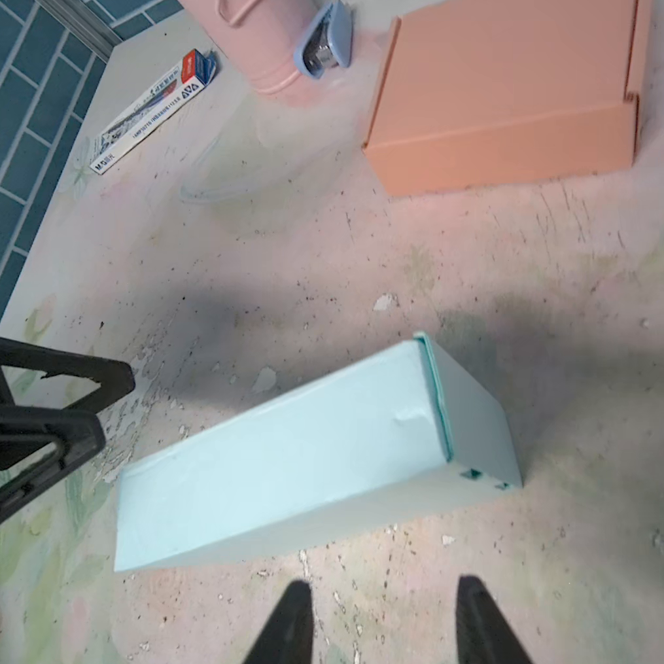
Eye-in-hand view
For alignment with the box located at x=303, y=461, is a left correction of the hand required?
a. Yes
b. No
a
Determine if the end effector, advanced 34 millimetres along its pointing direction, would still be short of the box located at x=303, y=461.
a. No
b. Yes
b
